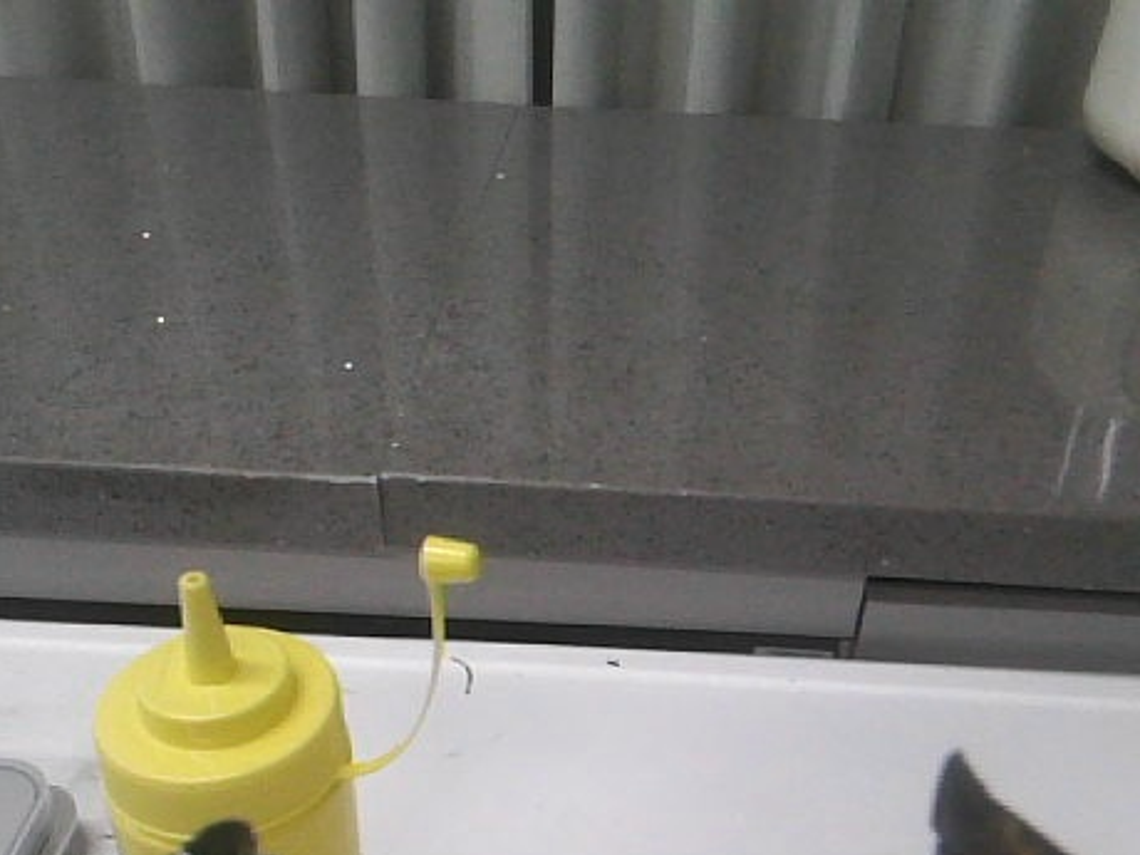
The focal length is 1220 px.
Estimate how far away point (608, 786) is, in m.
0.512
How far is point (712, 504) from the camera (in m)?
0.533
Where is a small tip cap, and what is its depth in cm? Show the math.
Pixel: (447, 563)
Endpoints: (420, 560), (482, 560)
Apparent span = 482 - 420 = 62 px
Real span ~ 1.4 cm
Depth = focal length * real span / apparent span = 1220 * 1.4 / 62 = 27.5 cm
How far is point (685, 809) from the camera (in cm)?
50.3
